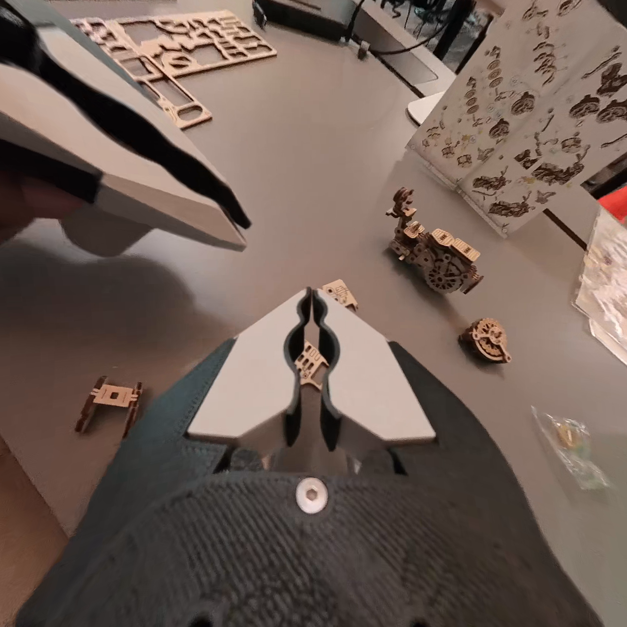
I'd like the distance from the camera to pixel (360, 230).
I'd estimate 26.2 cm.
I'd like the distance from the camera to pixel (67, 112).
I'd estimate 8.9 cm.
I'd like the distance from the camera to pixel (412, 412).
I'd estimate 7.0 cm.
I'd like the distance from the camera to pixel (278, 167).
I'd estimate 26.3 cm.
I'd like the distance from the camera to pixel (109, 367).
I'd estimate 15.4 cm.
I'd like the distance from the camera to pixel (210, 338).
I'd estimate 17.7 cm.
